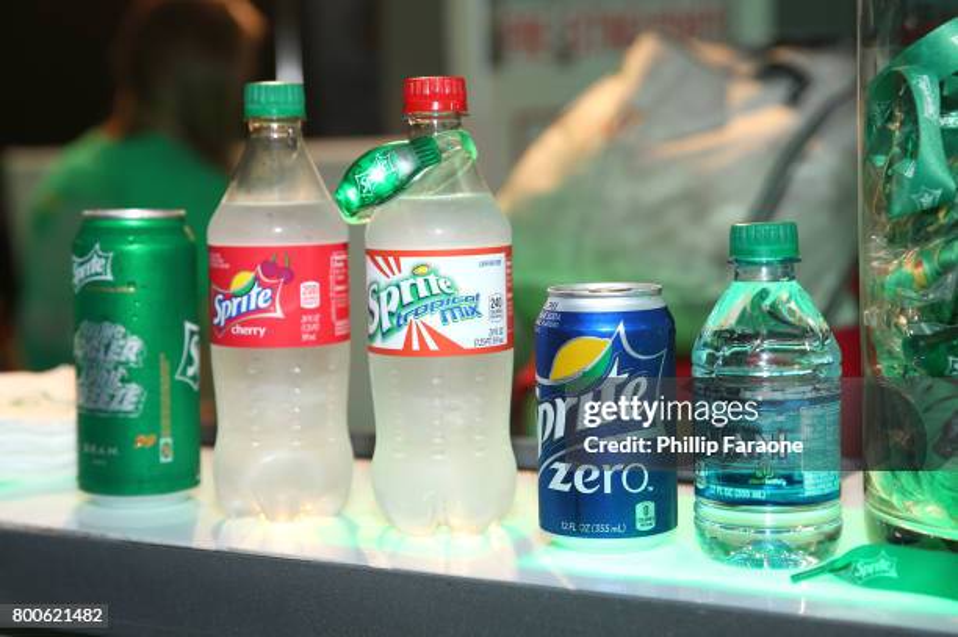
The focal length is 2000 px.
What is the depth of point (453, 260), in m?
0.960
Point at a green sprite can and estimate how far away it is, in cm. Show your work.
Position in the image: (136, 352)
Edge pixels: (133, 208), (140, 500)
Apparent span = √((140 − 133)² + (500 − 208)²) = 292 px
Actual span ≈ 15.2 cm
Distance from the camera = focal length × actual span ÷ apparent span = 2000 × 15.2 ÷ 292 = 104.1 cm
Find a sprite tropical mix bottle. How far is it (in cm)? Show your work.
Position in the image: (437, 318)
Edge pixels: (421, 77), (453, 528)
Apparent span = √((453 − 421)² + (528 − 77)²) = 452 px
Actual span ≈ 22.7 cm
Distance from the camera = focal length × actual span ÷ apparent span = 2000 × 22.7 ÷ 452 = 100.4 cm
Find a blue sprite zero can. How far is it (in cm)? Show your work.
Position in the image: (605, 415)
Edge pixels: (605, 284), (605, 543)
Apparent span = 543 − 284 = 259 px
Actual span ≈ 12.2 cm
Distance from the camera = focal length × actual span ÷ apparent span = 2000 × 12.2 ÷ 259 = 94.2 cm
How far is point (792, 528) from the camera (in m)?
0.920
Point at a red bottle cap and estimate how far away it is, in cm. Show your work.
Position in the image: (434, 94)
Edge pixels: (404, 94), (465, 94)
Apparent span = 465 − 404 = 61 px
Actual span ≈ 3.0 cm
Distance from the camera = focal length × actual span ÷ apparent span = 2000 × 3.0 ÷ 61 = 98.4 cm
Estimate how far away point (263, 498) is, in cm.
105.4
